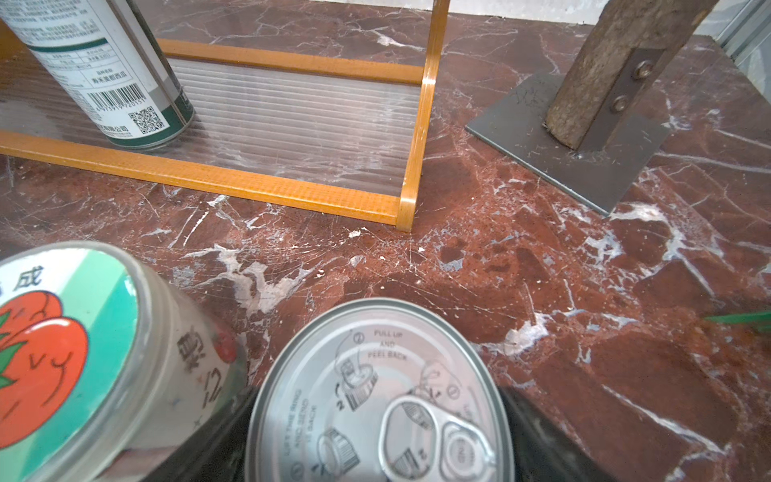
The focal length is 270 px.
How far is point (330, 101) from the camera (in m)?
0.295
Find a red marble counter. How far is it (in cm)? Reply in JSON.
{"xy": [543, 271], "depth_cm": 19.5}
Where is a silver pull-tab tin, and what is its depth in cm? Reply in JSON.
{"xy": [375, 396], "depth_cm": 8.5}
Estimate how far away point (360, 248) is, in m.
0.204
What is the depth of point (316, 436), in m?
0.080
